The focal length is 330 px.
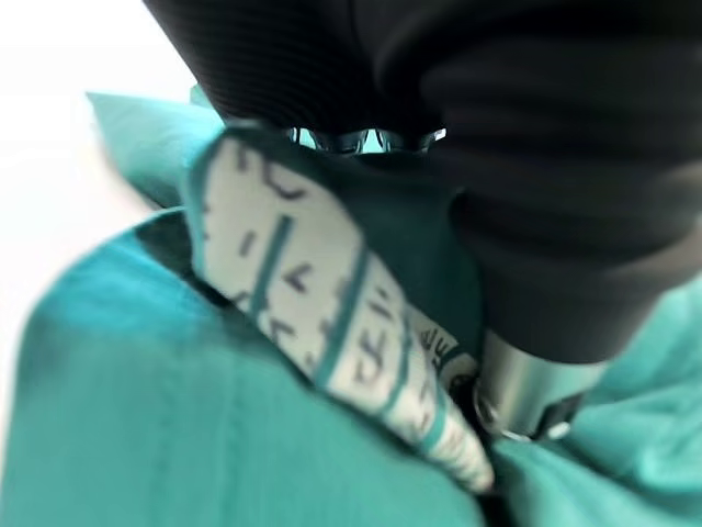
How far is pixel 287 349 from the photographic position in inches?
2.71

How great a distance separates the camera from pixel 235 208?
0.217ft

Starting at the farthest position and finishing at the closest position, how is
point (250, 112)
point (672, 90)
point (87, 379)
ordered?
point (250, 112) → point (87, 379) → point (672, 90)

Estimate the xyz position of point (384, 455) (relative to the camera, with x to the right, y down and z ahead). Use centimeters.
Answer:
(0.5, 4.0, 7.4)

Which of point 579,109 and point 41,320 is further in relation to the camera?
point 41,320

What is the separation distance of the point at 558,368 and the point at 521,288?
21 mm

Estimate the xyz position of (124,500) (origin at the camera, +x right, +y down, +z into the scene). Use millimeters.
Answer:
(-41, 39, 58)

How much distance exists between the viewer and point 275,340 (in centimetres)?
6.8

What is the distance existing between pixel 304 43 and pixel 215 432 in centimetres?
8.4

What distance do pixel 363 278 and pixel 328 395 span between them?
26 mm

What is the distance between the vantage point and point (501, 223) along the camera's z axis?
2.41 inches

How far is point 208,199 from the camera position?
0.07 metres

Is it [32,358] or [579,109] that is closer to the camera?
[579,109]

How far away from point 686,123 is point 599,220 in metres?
0.02

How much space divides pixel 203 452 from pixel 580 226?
0.255 ft

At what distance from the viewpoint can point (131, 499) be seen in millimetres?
58

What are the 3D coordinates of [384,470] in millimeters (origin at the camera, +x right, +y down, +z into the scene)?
(5, 43, 73)

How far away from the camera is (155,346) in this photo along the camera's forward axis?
6.6 centimetres

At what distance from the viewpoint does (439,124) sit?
10.1 centimetres

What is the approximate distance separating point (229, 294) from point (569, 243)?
0.211ft

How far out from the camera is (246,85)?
0.274 feet

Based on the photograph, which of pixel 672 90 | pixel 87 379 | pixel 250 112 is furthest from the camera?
pixel 250 112

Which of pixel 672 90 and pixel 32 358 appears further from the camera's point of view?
pixel 32 358
